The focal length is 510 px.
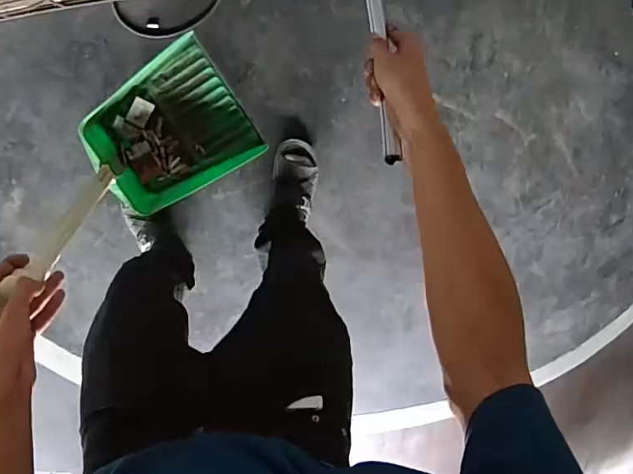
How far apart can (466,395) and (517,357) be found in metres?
0.048

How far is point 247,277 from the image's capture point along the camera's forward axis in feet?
4.786

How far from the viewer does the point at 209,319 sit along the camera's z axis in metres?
1.381

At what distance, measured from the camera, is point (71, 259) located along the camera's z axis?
129.0 centimetres

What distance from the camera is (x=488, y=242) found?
0.403m

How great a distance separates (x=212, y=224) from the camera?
4.273ft

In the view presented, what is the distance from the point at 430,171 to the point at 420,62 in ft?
0.421

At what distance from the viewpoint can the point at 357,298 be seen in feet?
4.842

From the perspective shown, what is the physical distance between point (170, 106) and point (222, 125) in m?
0.120

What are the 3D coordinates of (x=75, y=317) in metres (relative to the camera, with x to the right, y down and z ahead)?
(-0.692, 0.246, 1.359)

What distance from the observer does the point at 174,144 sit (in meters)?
1.056

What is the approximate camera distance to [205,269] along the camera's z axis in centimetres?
133.1

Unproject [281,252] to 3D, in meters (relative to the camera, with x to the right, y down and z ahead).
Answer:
(-0.072, 0.032, 1.065)

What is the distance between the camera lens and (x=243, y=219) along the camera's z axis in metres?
1.349

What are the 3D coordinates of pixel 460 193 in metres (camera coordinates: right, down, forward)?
(0.124, -0.035, 0.423)
